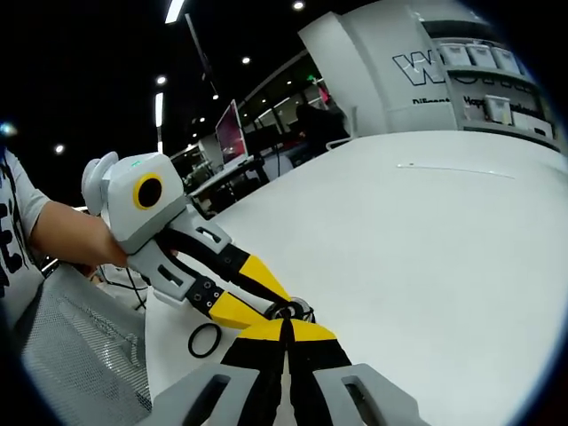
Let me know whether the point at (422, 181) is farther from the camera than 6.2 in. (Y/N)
Y
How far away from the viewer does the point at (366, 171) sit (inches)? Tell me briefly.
The camera is 16.1 in from the point at (366, 171).
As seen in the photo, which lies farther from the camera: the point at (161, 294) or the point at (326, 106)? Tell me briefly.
The point at (326, 106) is further away.
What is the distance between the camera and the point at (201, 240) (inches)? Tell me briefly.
The depth is 6.0 in.
